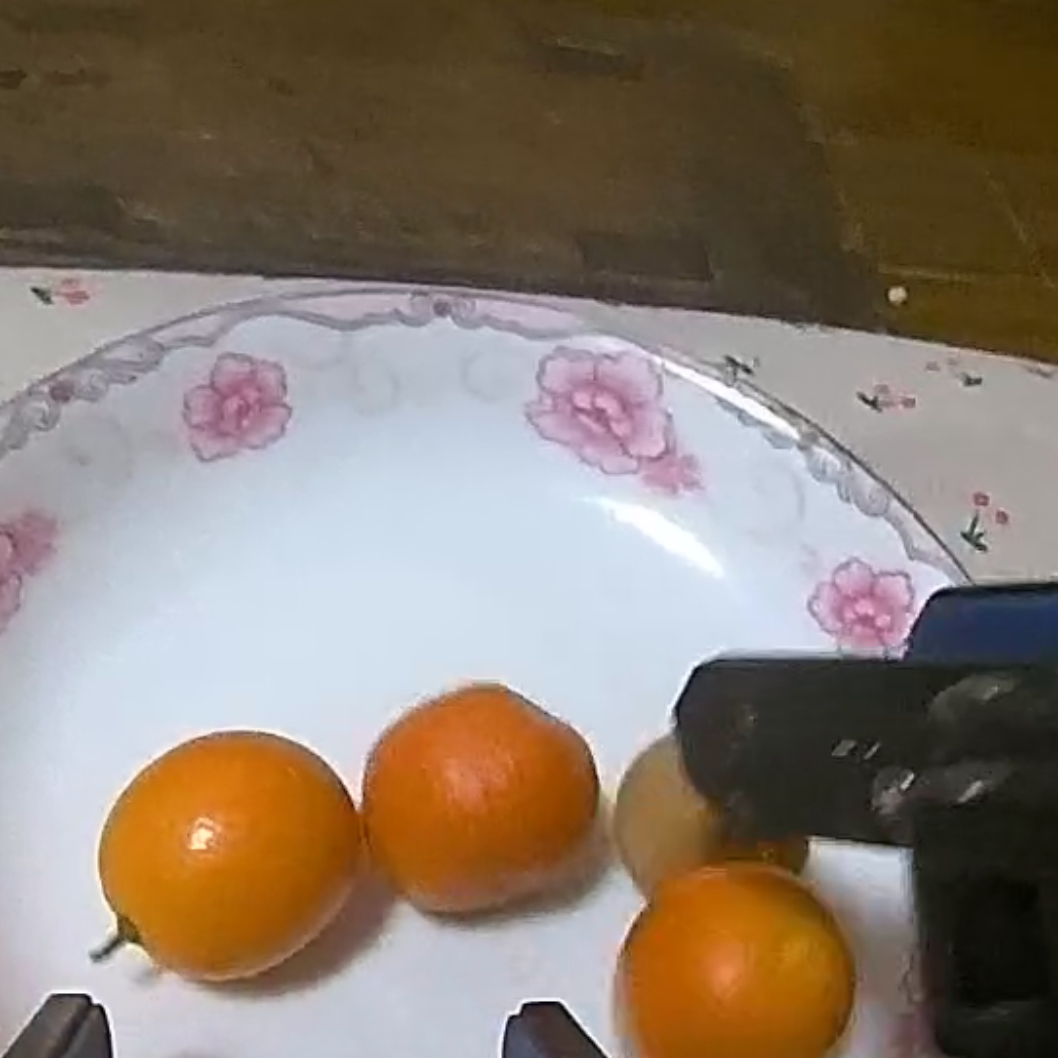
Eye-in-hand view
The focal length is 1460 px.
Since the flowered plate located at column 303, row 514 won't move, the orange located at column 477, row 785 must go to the left in the image to meet it.
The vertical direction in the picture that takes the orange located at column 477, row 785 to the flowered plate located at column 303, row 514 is up.
